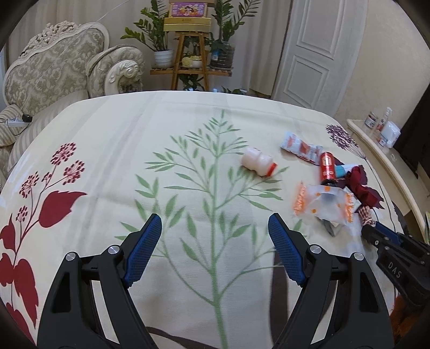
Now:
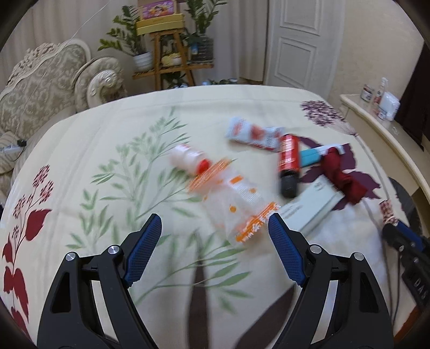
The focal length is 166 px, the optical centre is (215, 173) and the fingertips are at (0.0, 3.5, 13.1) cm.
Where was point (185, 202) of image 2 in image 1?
[259, 197]
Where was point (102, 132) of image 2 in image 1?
[147, 119]
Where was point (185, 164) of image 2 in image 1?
[258, 165]
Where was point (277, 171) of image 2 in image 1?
[318, 179]
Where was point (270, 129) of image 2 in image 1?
[312, 146]
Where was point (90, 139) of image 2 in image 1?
[133, 124]
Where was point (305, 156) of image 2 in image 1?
[335, 170]
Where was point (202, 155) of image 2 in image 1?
[272, 160]
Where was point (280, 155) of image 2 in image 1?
[321, 168]
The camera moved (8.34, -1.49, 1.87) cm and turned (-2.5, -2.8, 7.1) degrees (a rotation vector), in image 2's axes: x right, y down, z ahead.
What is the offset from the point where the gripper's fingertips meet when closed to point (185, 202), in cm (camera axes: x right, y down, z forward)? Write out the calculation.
Same point in image 1: (259, 197)
Lens distortion: small
Without the rotation = (259, 197) rotated by (2.5, 2.8, -7.1) degrees = (270, 184)
Disparity in x = 270 - 185 = 85 px
Pixels from centre = 270 - 215 = 55 px
Depth = (focal length * move right - pixels from centre * move ahead) / disparity = (166 * 8.34 - 55 * 1.87) / 85 = (1384.44 - 102.85) / 85 = 1281.59 / 85 = 15.1 cm
Right of the camera = (x - centre x) * depth / focal length = (185 - 215) * 15.1 / 166 = -2.7 cm
Down from the camera = (y - centre y) * depth / focal length = (202 - 173) * 15.1 / 166 = 2.6 cm
From the fingertips = (right, down, depth) - fingertips = (-2.7, 2.6, 15.1) - (0.0, 3.5, 13.1) = (-2.7, -0.9, 2.0) cm
Between the fingers? no
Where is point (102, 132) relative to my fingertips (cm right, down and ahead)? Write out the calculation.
Same point in image 1: (147, 119)
Lens distortion: too large to triangulate
Estimated depth: about 23.2 cm
Right of the camera: about -19.6 cm
Down from the camera: about -7.1 cm
From the fingertips = (right, down, depth) - fingertips = (-19.6, -7.1, 23.2) - (0.0, 3.5, 13.1) = (-19.6, -10.6, 10.1) cm
Between the fingers? no
